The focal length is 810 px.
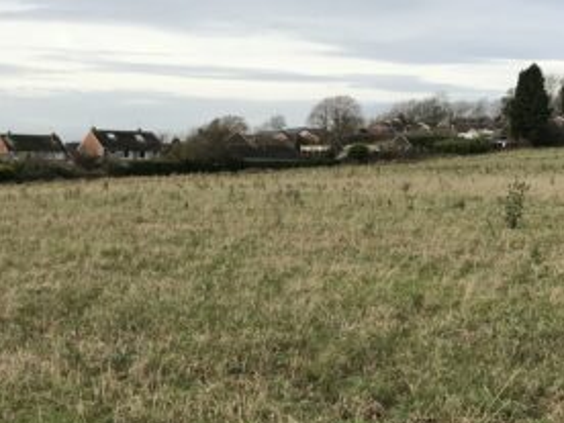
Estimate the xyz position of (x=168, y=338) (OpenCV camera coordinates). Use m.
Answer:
(-1.35, 1.51, 9.59)

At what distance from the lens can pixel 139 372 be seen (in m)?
8.20

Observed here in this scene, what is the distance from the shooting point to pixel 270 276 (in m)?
13.5

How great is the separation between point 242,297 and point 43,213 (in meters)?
15.1

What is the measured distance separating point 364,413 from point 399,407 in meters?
0.37

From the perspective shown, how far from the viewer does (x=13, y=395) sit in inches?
300

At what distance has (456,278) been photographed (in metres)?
13.0

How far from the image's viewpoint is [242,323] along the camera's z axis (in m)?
10.2

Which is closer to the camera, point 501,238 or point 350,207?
point 501,238

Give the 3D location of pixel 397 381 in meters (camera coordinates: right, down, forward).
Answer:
(1.13, 1.67, 7.89)

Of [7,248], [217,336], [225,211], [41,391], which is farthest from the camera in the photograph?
[225,211]

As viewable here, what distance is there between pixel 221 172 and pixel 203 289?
3840cm

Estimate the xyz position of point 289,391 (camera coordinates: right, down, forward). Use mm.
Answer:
(69, 1726, 7704)

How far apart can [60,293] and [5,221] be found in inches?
449

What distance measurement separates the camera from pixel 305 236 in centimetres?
1832

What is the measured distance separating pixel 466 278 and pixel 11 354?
23.5ft

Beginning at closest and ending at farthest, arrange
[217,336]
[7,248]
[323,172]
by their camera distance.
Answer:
[217,336] → [7,248] → [323,172]

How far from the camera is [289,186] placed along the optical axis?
34339mm

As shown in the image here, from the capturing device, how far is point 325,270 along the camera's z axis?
542 inches

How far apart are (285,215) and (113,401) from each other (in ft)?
51.3

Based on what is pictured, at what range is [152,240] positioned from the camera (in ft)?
59.9

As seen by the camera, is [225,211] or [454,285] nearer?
[454,285]

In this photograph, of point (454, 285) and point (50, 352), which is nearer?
point (50, 352)
